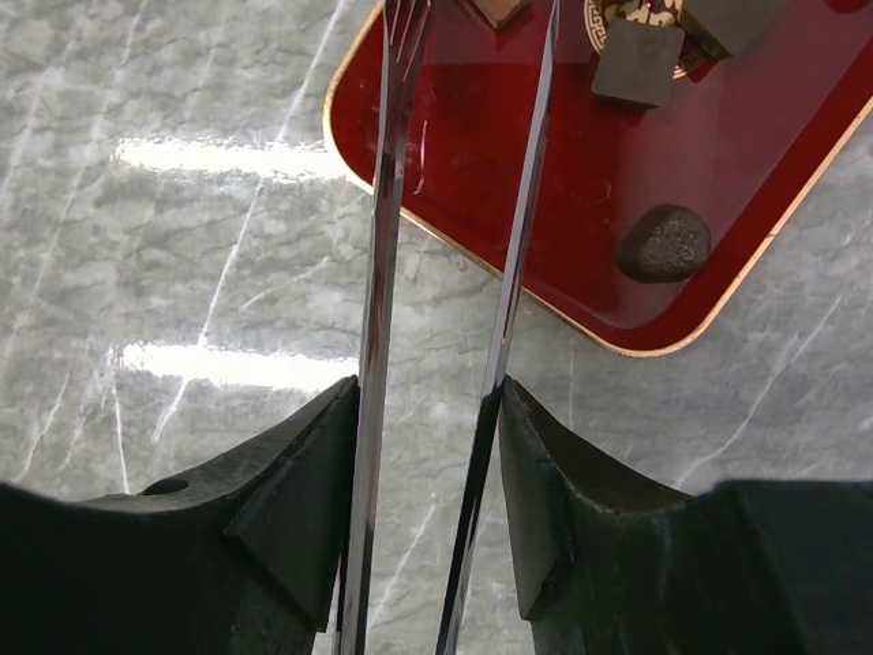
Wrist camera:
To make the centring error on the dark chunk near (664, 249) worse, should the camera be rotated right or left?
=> left
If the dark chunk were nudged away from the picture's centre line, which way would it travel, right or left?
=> right
